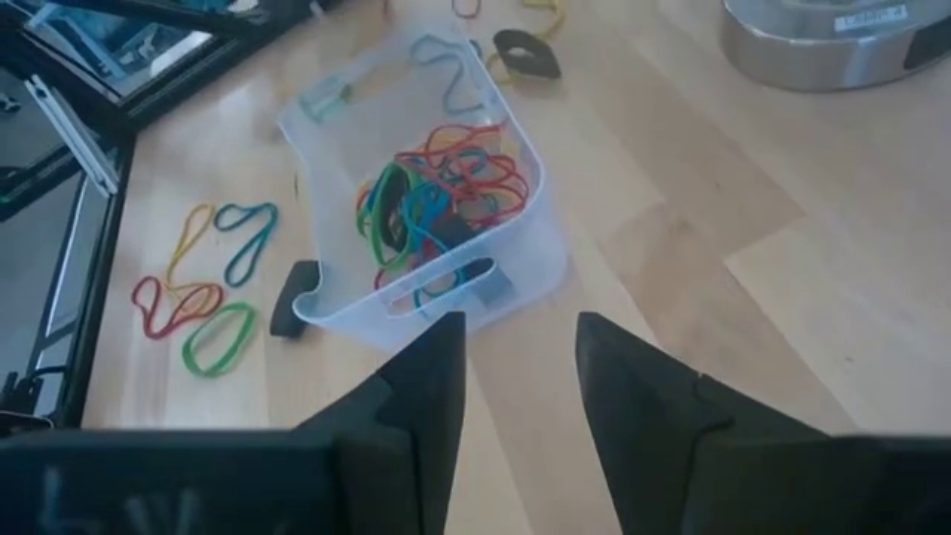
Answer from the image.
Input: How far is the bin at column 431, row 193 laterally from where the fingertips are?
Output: Left by 3.7 centimetres.
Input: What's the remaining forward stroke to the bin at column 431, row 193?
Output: 21.3 centimetres.
